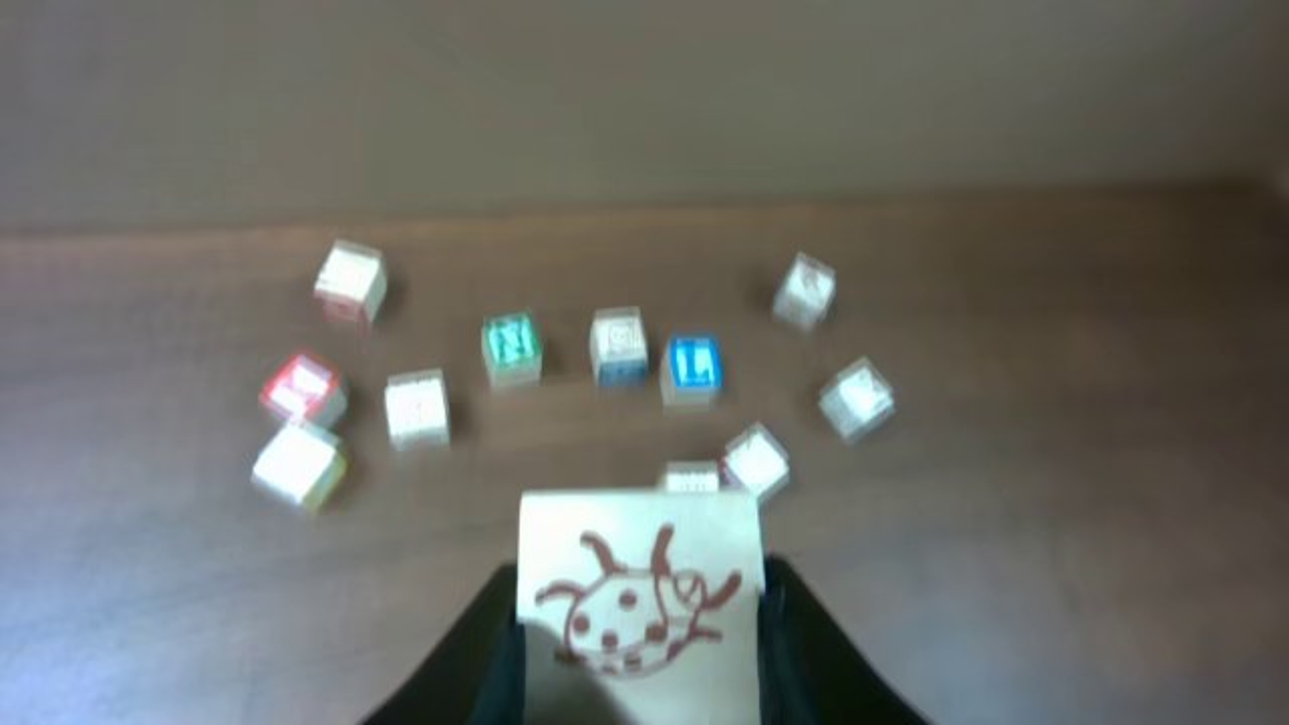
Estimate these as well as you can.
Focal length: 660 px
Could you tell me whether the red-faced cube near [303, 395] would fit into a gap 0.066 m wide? yes
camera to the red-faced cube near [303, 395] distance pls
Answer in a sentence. It's about 0.354 m away.
